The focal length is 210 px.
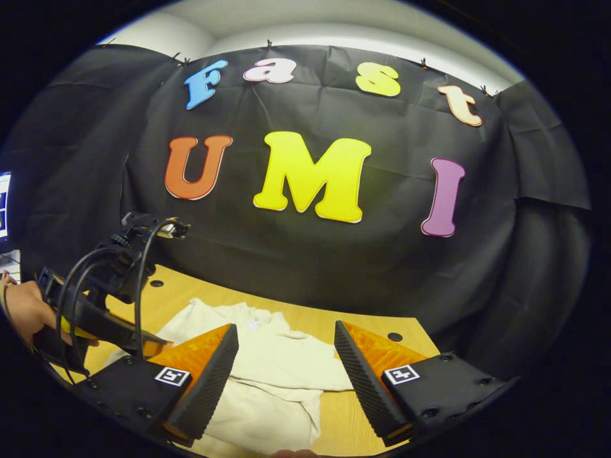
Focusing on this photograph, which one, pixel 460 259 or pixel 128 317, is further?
pixel 460 259

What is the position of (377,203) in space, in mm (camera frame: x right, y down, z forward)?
(235, -93, 636)

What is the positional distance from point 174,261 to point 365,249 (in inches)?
30.70

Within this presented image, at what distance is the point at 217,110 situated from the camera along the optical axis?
672mm

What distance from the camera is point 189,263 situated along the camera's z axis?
737 mm

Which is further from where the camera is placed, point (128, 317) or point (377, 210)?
point (377, 210)

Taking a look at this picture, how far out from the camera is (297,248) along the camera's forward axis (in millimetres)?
682

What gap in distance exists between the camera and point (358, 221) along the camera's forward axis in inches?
25.52

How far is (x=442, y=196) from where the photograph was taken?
597 millimetres

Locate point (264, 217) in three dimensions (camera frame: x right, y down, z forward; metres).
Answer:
(-0.138, -0.046, 0.680)

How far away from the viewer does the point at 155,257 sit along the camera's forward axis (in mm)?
759

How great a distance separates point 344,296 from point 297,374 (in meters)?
0.395

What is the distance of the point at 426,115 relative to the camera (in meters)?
0.597

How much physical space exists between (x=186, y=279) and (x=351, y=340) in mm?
780

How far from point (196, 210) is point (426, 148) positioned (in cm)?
90.9

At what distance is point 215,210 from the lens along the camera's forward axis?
0.695m

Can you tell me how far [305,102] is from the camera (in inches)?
25.65

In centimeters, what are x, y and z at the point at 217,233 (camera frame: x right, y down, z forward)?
(-32.3, 1.6, 70.3)

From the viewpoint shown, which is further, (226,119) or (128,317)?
(226,119)

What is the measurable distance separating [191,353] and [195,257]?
29.27 inches

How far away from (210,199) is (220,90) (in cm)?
60.3
